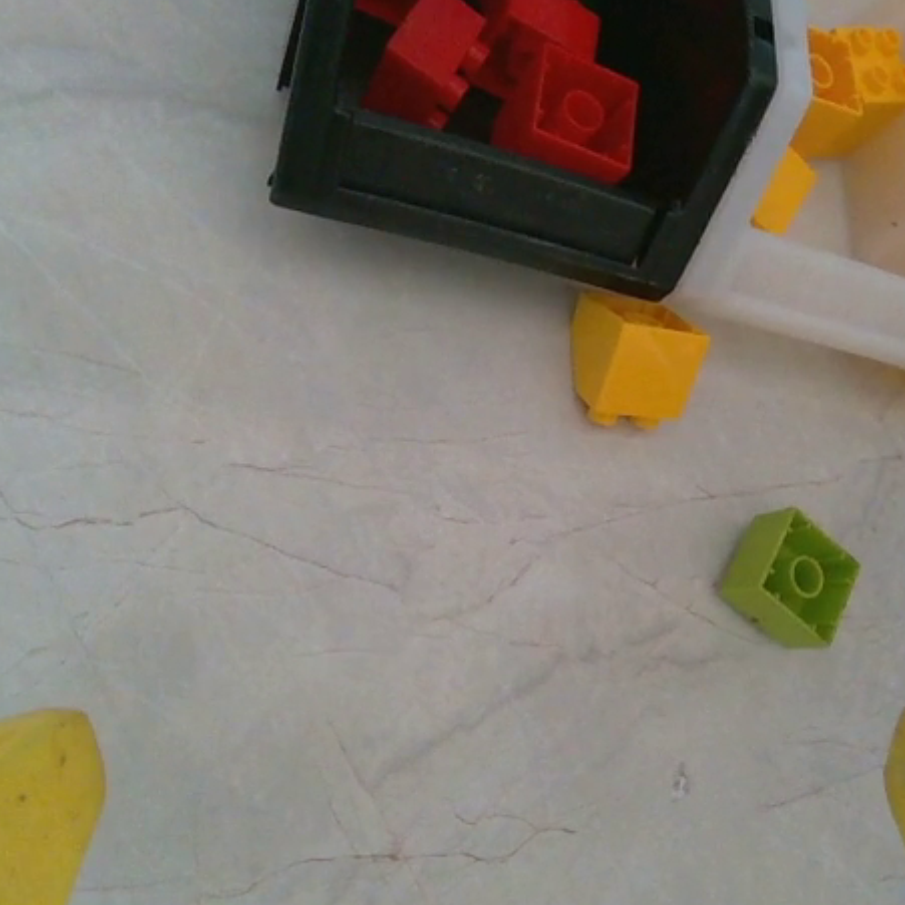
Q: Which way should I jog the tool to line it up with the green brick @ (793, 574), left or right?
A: right
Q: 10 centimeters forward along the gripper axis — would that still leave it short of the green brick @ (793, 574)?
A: yes
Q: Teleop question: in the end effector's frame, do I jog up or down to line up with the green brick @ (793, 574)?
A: down
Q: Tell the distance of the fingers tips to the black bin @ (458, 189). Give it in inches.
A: 6.2
